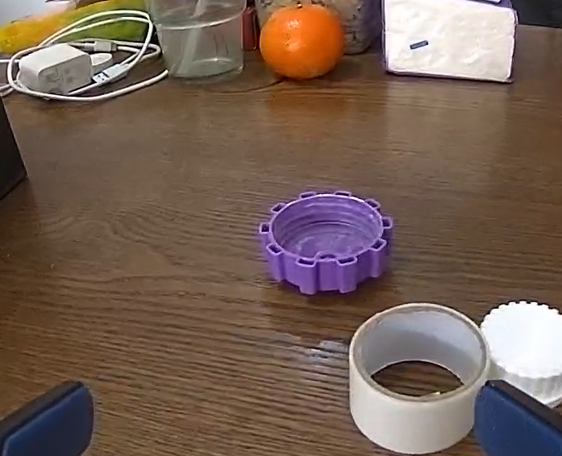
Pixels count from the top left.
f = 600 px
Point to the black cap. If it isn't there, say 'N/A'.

N/A

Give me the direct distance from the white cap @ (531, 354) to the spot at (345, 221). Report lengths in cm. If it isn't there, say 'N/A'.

10.5cm

